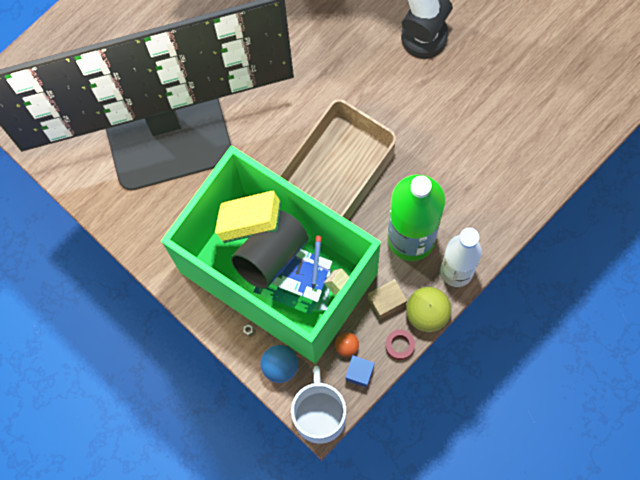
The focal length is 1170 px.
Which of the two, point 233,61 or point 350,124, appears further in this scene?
point 350,124

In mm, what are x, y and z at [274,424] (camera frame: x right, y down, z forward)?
(-103, 419, 2650)

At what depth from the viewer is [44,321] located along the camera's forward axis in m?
2.73

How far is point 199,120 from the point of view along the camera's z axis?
2.19 meters

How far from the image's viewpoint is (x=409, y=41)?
86.59 inches

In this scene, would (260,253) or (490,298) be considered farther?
(490,298)

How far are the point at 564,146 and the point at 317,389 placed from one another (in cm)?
65.1

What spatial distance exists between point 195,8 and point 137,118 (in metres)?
0.32

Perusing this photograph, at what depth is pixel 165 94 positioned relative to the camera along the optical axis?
2.00 meters

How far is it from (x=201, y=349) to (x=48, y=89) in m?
0.98

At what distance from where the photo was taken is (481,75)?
7.267 ft

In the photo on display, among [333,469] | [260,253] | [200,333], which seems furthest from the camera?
[333,469]

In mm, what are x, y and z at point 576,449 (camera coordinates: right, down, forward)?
(576, 470, 2618)

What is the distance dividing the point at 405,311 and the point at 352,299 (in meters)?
0.13

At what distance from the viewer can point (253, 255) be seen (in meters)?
1.91

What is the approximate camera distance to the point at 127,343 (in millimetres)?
2708

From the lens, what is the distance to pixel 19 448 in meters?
2.65

